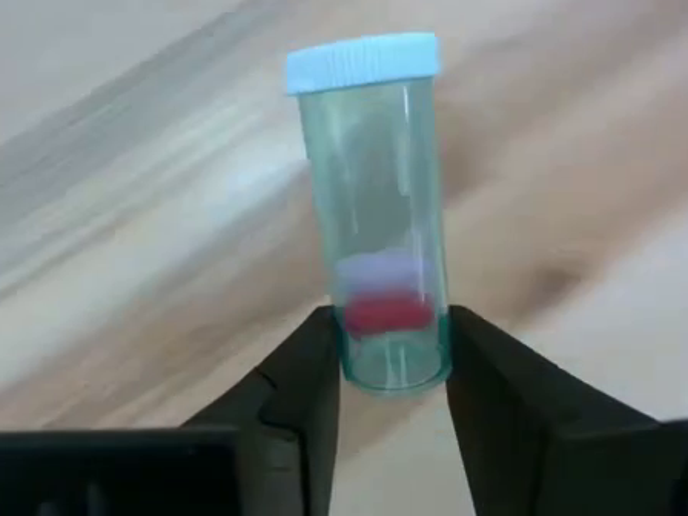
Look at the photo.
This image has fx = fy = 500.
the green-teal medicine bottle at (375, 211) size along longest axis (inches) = 2.5
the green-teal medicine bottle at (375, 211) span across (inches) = 0.9
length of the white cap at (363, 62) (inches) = 1.0
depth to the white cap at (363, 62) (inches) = 3.1
